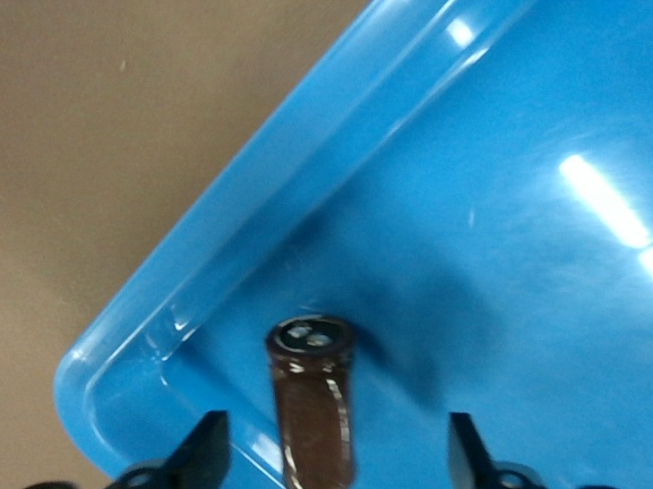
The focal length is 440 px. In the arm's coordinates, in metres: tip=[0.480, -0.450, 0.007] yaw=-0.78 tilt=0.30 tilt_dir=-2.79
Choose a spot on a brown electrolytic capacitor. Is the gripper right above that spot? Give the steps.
Brown electrolytic capacitor: at (312, 418)
Spot straight below the gripper: (338, 442)
Gap right in the picture ≈ -0.006 m
Gap up in the picture ≈ 0.021 m
Picture right, in the arm's axes = (cos(yaw), sin(yaw)) = (cos(-0.78), sin(-0.78)) = (0.711, -0.703)
Picture up, in the arm's axes = (-sin(yaw), cos(yaw)) = (0.703, 0.711)
Move = gap right · picture right + gap up · picture up = -0.006 · (0.711, -0.703) + 0.021 · (0.703, 0.711) = (0.010, 0.019) m
Goal = tip + move = (0.480, -0.450) + (0.010, 0.019) = (0.490, -0.431) m
Distance to move = √(0.010² + 0.019²) = 0.021 m
Lined up (within 0.02 m)? 0.021 ≥ 0.02, so no
